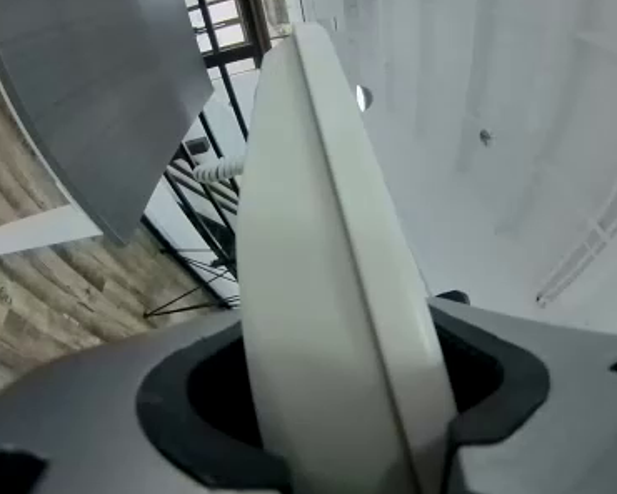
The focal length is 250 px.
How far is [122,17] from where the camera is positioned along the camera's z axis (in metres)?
0.344

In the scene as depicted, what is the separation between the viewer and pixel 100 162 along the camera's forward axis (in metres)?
0.360

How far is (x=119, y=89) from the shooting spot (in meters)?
0.385

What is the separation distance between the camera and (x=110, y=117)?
374mm

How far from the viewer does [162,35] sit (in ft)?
1.688

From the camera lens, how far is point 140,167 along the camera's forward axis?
1.558ft

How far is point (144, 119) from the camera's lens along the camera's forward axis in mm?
481
